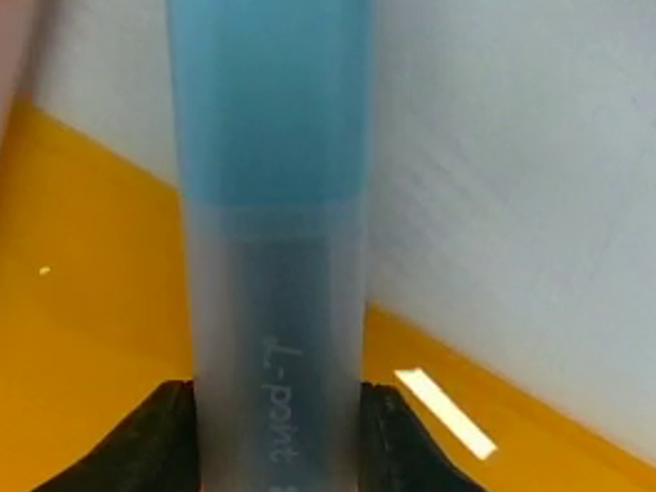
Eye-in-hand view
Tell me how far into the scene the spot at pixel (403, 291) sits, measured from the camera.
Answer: 160 mm
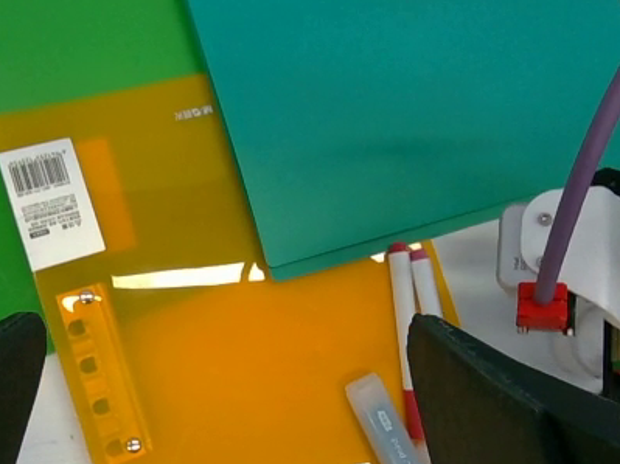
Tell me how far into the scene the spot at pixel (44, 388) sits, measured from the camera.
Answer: 329 mm
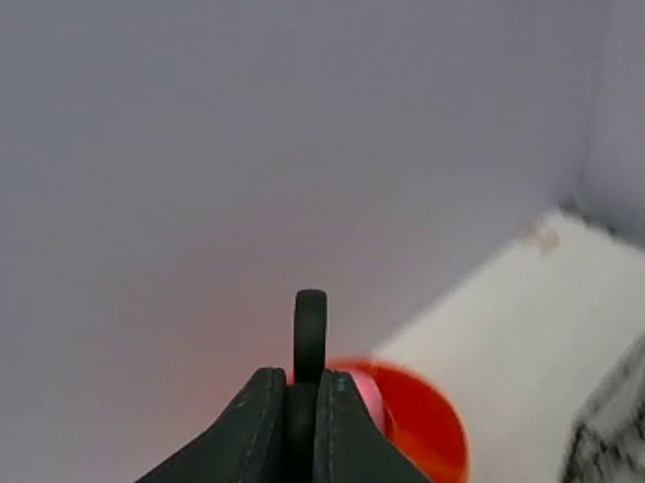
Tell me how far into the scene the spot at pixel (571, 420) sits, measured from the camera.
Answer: 544 mm
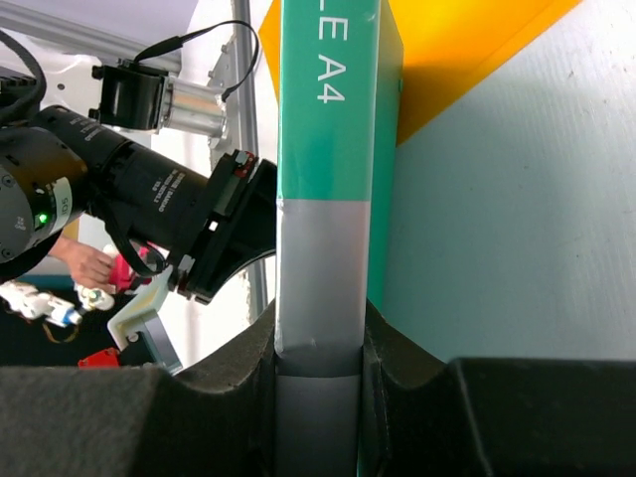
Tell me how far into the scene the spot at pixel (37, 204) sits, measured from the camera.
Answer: 176 mm
